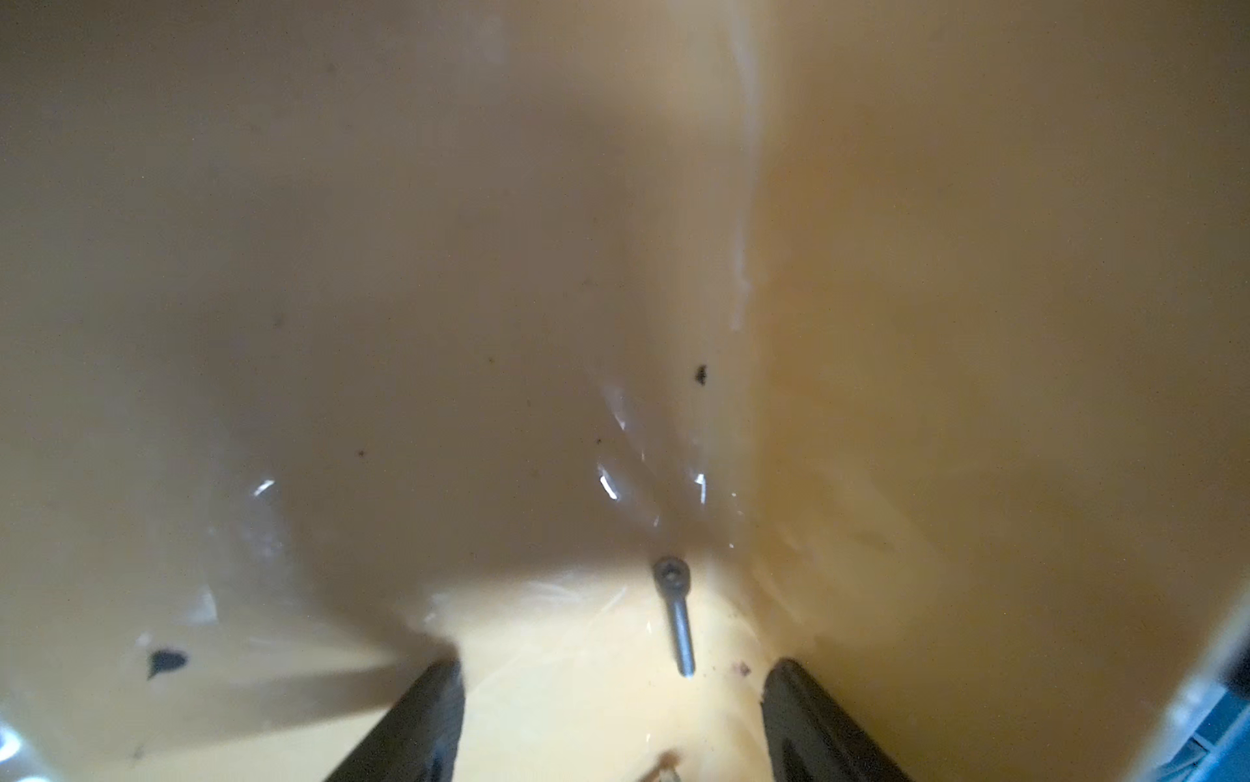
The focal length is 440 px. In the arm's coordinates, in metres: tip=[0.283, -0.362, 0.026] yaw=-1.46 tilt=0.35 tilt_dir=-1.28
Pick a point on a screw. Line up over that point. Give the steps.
Screw: at (670, 571)
Going straight down, the gripper lands at: (597, 629)
Offset right in the picture ≈ 0.018 m
Offset up in the picture ≈ 0.011 m
Picture right, in the arm's axes = (cos(yaw), sin(yaw)) = (cos(-1.46), sin(-1.46)) = (0.111, -0.994)
Picture up, in the arm's axes = (-sin(yaw), cos(yaw)) = (0.994, 0.111)
Move = offset right × picture right + offset up × picture up = 0.018 × (0.111, -0.994) + 0.011 × (0.994, 0.111) = (0.013, -0.017) m
Target = tip + move = (0.283, -0.362) + (0.013, -0.017) = (0.296, -0.379) m
Distance to move = √(0.013² + (-0.017)²) = 0.021 m
Already lined up (within 0.02 m)? 0.021 ≥ 0.02, so no
